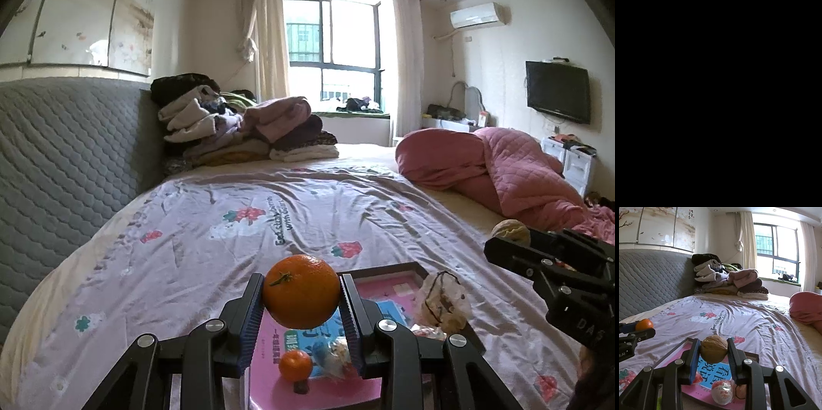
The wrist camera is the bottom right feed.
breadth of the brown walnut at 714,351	3 centimetres
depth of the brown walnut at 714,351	10 centimetres
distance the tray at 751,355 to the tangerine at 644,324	35 centimetres
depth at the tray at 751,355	35 centimetres
